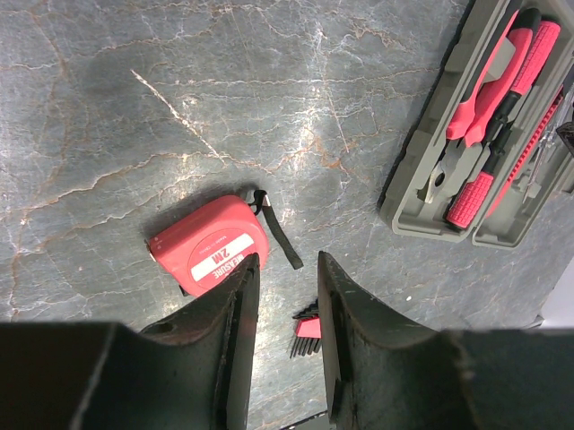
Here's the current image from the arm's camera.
lens-to-point at 216,408 distance - 68 mm.
the point at 13,228 range from camera - 163 mm.
viewer distance to the point at 58,280 - 184 mm.
distance to the point at 408,229 minus distance to the point at 91,163 - 121 mm.
camera-to-point at 418,103 distance - 261 mm.
estimated depth of the point at 30,130 - 150 mm.
